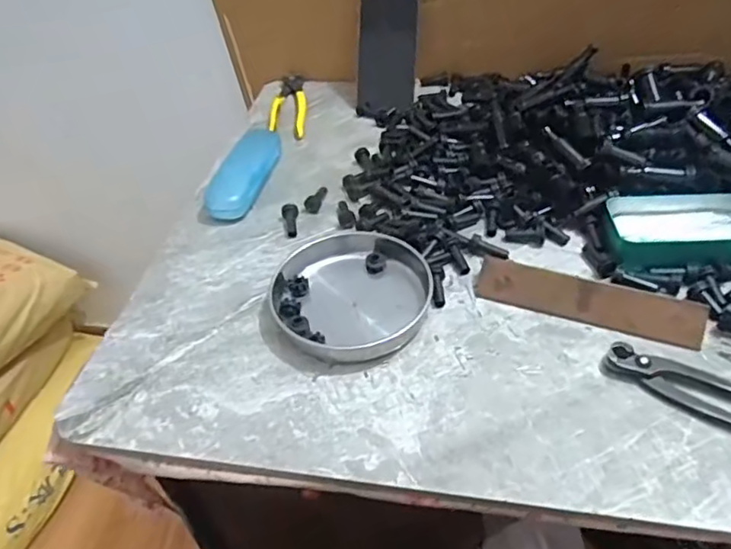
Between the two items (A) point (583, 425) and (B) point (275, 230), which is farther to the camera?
(B) point (275, 230)

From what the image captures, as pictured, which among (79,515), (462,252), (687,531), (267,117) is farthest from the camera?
(79,515)

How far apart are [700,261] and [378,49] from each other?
0.476m

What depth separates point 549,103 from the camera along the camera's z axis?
67.7cm

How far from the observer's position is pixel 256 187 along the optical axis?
647mm

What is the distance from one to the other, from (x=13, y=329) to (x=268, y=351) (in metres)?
0.859

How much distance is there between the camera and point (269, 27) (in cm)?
84.9

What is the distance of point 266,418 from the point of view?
1.477ft

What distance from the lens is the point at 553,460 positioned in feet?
1.350

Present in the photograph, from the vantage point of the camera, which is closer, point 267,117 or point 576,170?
point 576,170

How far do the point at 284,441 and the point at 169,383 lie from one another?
117 mm

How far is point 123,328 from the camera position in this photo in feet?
1.759

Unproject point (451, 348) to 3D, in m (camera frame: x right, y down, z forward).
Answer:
(0.072, 0.062, 0.489)

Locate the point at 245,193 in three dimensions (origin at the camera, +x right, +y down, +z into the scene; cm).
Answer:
(-13.0, -8.8, 63.7)

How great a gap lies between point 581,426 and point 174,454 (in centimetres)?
29.9

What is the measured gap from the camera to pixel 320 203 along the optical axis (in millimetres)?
643

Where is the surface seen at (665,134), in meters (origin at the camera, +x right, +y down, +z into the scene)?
(0.305, -0.142, 0.597)

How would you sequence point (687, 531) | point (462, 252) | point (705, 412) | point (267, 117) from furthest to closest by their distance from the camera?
point (267, 117) → point (462, 252) → point (705, 412) → point (687, 531)

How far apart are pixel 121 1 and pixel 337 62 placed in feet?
1.423

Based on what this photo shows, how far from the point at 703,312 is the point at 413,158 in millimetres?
343

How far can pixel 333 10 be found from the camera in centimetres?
81.2

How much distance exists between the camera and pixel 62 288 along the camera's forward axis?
121.0 cm

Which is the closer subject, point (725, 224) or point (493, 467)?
point (493, 467)
